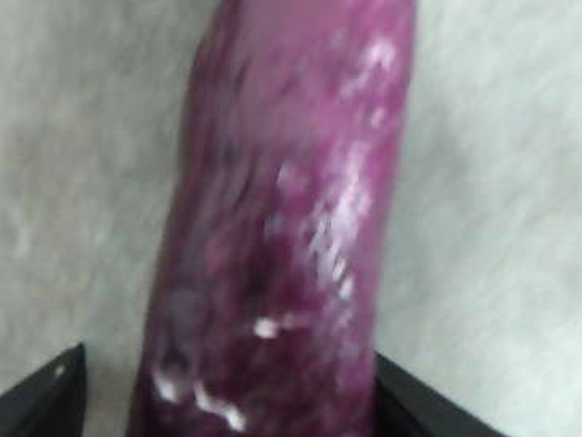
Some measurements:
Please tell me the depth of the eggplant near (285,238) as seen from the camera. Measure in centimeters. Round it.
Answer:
about 10 cm
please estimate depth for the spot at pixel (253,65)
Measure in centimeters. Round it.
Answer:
about 10 cm
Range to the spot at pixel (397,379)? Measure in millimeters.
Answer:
about 116 mm
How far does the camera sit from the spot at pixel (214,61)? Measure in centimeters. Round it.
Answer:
about 11 cm
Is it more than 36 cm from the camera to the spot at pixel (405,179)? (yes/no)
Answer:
no
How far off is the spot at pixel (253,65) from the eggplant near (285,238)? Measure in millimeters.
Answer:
about 25 mm
